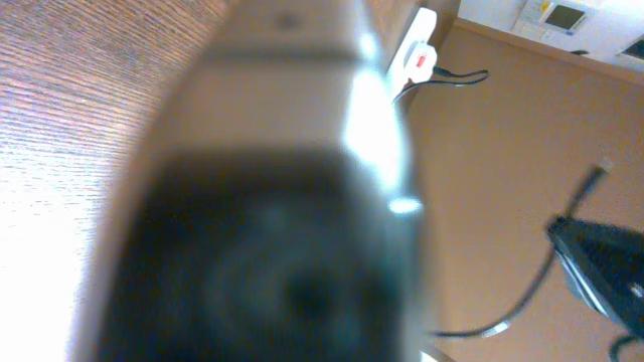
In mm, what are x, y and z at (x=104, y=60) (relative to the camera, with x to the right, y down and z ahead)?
(-92, -51, 136)

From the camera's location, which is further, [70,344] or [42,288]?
[70,344]

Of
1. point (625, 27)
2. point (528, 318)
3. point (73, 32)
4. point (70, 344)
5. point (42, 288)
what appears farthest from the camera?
point (528, 318)

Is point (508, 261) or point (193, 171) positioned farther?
point (508, 261)

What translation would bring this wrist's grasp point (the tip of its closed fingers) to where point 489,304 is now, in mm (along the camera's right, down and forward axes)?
(412, 270, 706)

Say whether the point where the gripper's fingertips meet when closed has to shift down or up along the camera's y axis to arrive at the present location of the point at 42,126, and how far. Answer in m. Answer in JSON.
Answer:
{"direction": "up", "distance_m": 0.055}

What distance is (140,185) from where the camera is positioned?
0.604ft

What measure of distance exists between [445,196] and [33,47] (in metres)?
0.860

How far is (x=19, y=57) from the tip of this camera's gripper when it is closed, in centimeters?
12.9

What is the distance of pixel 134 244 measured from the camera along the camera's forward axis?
0.188m

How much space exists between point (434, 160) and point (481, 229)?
0.214 metres

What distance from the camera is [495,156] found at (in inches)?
33.14

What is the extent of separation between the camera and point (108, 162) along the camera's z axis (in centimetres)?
16.1

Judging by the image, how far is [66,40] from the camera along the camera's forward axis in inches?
4.75

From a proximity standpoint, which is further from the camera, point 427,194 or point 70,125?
point 427,194

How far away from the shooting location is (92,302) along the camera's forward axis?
0.189 meters

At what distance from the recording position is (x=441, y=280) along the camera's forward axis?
834 mm

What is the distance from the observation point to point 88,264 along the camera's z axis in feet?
0.590

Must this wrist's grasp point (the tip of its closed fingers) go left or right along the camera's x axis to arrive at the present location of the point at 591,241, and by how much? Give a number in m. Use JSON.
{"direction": "right", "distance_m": 0.193}

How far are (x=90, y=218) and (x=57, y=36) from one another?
9.0cm

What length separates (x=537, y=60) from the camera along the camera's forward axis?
2.738 ft

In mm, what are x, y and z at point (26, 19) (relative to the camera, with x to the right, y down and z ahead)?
(-99, -54, 108)

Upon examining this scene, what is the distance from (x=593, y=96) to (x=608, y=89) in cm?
3.2

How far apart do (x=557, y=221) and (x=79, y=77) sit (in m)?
0.305

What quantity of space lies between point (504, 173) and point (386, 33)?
0.575m

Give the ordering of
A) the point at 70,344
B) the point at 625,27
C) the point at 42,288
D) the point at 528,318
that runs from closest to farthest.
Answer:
the point at 42,288, the point at 70,344, the point at 625,27, the point at 528,318

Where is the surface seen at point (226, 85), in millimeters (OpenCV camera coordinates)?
(-58, -58, 197)
